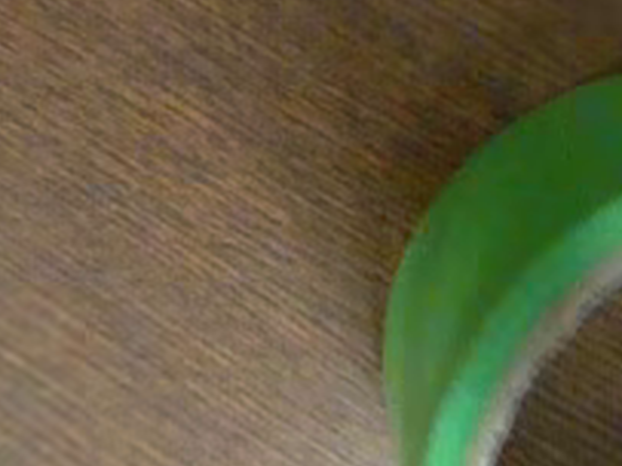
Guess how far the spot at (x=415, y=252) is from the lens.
About 14.7 cm.
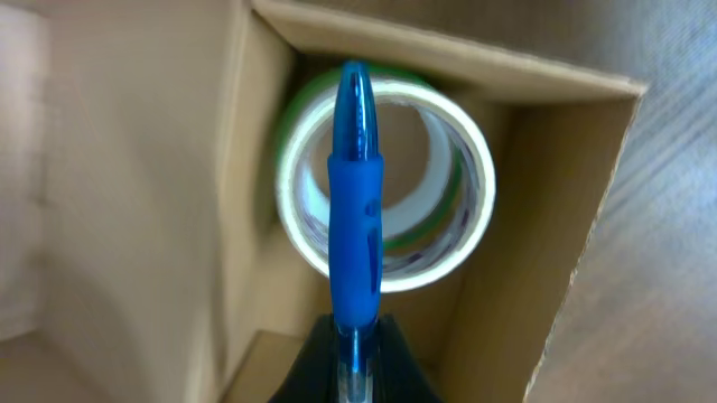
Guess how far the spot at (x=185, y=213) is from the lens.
About 14.9 cm.
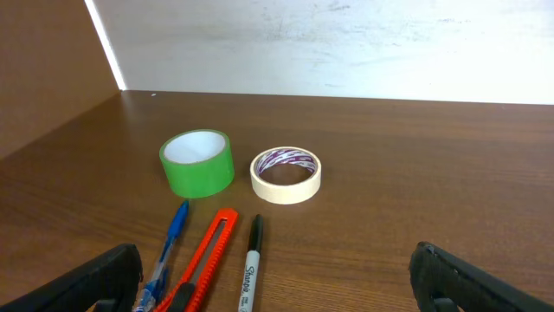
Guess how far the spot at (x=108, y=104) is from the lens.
About 63.9 cm.
